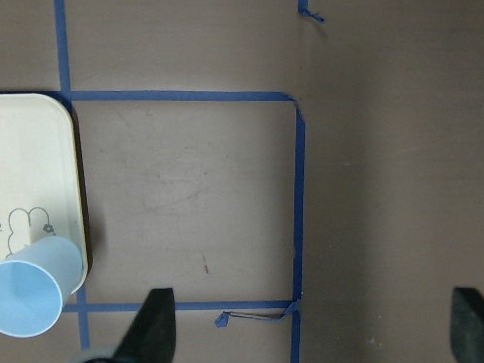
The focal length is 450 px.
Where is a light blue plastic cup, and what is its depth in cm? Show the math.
Position in the image: (23, 291)
Edge pixels: (14, 253), (52, 324)
Size in pixels = √((52 - 14)² + (324 - 253)²) = 81 px
True size ≈ 7.5 cm
Depth = focal length · true size / size in pixels = 450 · 7.5 / 81 = 41.7 cm
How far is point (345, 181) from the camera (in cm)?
49.7
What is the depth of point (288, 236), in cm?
50.5
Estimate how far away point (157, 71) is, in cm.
46.4
